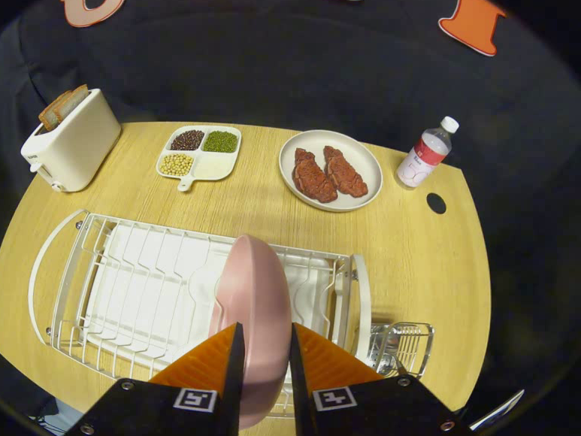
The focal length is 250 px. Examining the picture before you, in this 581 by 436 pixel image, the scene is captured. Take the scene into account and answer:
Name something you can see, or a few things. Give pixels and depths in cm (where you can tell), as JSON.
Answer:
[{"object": "wire basket", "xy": [403, 345]}, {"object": "desk", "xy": [437, 277], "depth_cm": 37.1}, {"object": "pink plate", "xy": [256, 299]}, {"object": "white dish rack", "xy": [137, 292], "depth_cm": 29.0}]

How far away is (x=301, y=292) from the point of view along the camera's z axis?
328 millimetres

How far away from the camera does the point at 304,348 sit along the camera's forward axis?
4.29 inches

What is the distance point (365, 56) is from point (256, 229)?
434 millimetres

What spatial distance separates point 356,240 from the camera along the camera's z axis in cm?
39.0

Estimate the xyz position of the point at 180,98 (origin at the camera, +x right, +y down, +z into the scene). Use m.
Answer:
(-0.267, -0.354, 0.509)

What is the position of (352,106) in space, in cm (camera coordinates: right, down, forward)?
(14.5, -28.6, 48.8)

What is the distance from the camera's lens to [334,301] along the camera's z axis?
0.33 m

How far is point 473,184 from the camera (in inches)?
23.98

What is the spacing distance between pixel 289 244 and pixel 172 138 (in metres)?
0.34

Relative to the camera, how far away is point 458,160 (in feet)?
1.81

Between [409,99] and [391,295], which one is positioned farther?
[409,99]

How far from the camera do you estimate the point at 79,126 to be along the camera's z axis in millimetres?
286

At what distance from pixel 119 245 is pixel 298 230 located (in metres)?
0.29

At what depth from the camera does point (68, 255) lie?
29.3 centimetres

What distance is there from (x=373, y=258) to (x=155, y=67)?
0.66 metres

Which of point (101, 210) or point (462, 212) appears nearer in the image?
point (101, 210)

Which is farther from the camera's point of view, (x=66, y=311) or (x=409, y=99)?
(x=409, y=99)
